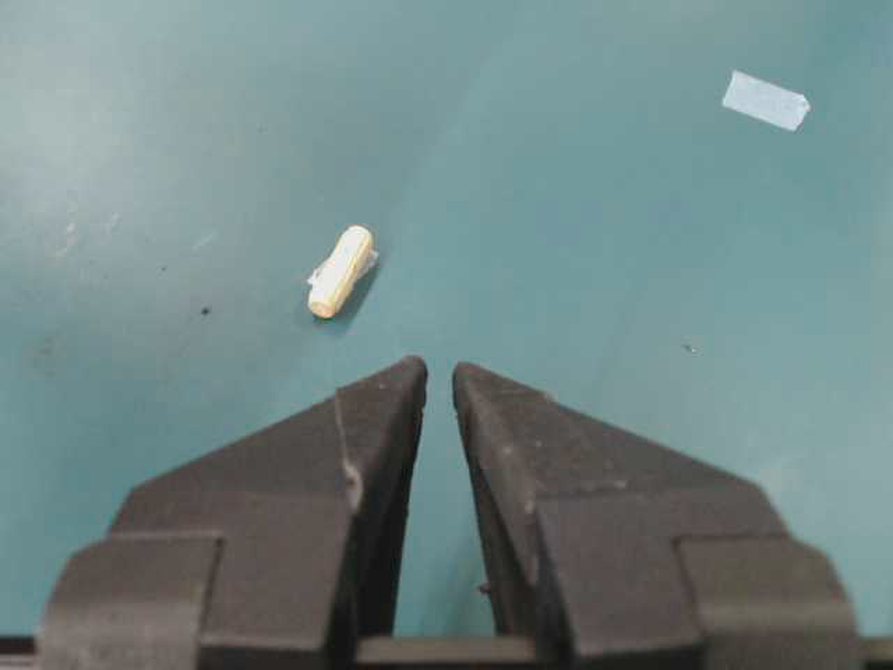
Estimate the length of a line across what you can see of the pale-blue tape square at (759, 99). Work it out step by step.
Physical span ≈ 2.6 cm
Endpoints: (727, 88), (807, 116)
Span in the image = √((807 − 727)² + (116 − 88)²) = 85 px
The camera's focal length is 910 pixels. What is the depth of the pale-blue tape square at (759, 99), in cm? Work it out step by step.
Depth = focal length × physical span / span in the image = 910 × 2.6 / 85 = 27.8 cm
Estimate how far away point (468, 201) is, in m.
0.24
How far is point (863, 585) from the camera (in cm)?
20.3
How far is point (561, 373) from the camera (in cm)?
21.6
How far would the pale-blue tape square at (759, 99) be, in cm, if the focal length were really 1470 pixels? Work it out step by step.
Depth = focal length × physical span / span in the image = 1470 × 2.6 / 85 = 45.0 cm
